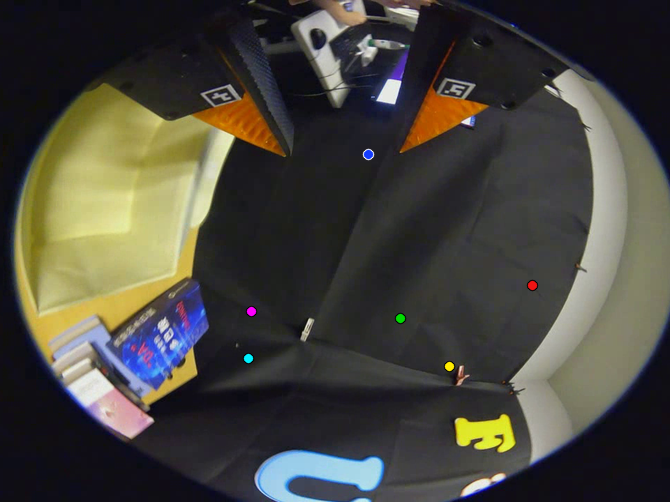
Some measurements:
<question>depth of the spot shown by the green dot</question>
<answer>0.783m.</answer>
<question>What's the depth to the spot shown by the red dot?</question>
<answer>0.677m.</answer>
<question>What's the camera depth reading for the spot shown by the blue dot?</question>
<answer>0.729m.</answer>
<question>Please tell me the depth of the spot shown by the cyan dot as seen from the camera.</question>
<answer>0.720m.</answer>
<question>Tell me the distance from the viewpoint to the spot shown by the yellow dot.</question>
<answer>0.768m.</answer>
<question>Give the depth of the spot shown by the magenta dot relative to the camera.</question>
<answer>0.832m.</answer>
